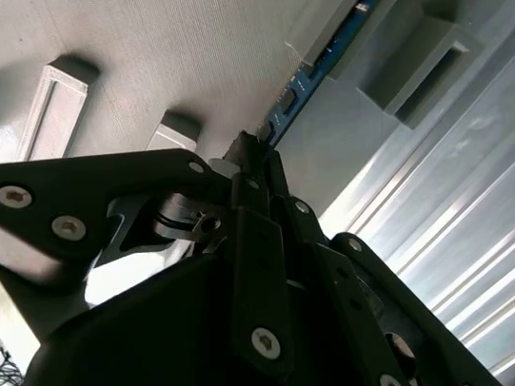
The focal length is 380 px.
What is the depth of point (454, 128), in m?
0.169
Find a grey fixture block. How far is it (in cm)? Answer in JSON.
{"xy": [438, 52], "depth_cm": 12.6}
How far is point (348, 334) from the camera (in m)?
0.075
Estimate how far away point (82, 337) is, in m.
0.059
